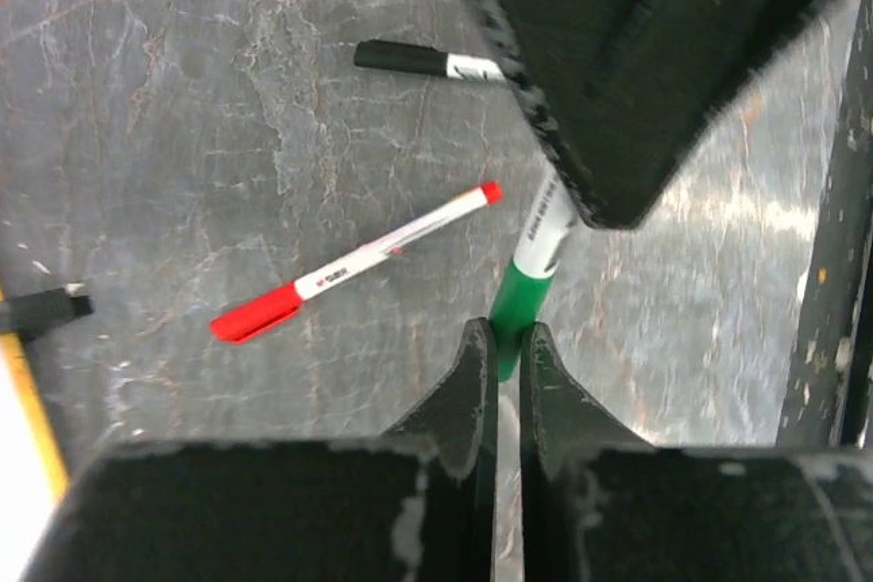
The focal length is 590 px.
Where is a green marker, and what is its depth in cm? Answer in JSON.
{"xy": [552, 218], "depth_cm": 11.9}
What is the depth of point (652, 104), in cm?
9.2
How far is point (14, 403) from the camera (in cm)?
24.0
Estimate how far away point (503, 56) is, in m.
0.08
